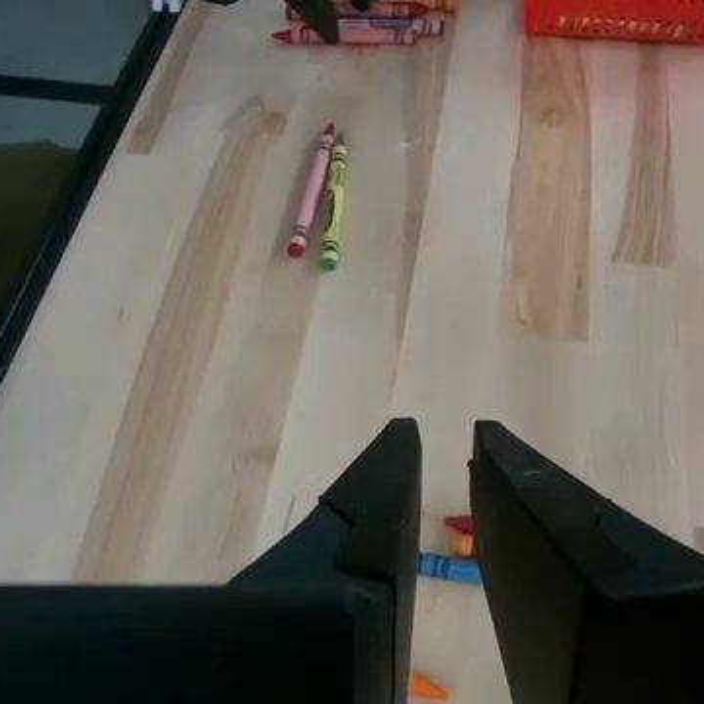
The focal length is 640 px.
<question>How far across, left or right, is the red crayon at (352, 38) from the jaws? [millimetres] No need to be exact. Number only. Positive means right.</question>
<answer>-38</answer>
<question>how far do the fingers have to go forward to get to the red crayon at (352, 38)
[millimetres] No need to be exact. Number only.</question>
<answer>354</answer>
<question>Are the gripper fingertips closer than 100 mm to the blue crayon at (444, 568)? Answer yes or no.</question>
<answer>No.</answer>
